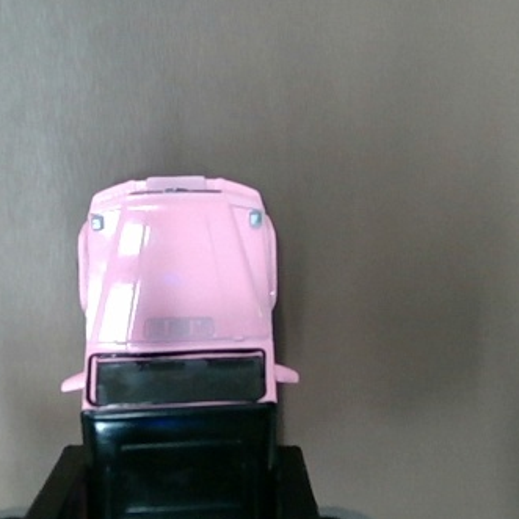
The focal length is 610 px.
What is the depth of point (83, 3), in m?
0.17
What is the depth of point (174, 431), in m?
0.13
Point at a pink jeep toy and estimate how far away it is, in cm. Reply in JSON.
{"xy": [177, 254], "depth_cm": 14.2}
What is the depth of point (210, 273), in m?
0.14
